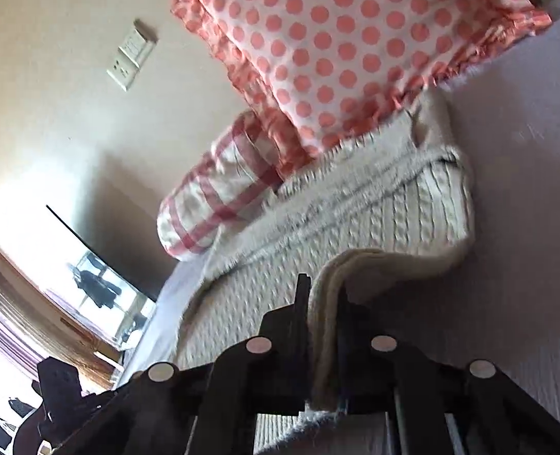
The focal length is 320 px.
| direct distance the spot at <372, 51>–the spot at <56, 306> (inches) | 132.1 |
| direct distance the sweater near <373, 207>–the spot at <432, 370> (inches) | 10.5 |
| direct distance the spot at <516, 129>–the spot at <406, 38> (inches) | 9.4 |
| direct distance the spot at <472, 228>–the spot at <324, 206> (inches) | 9.3 |
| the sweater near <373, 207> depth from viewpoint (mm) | 316 |
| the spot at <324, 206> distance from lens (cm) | 40.7 |
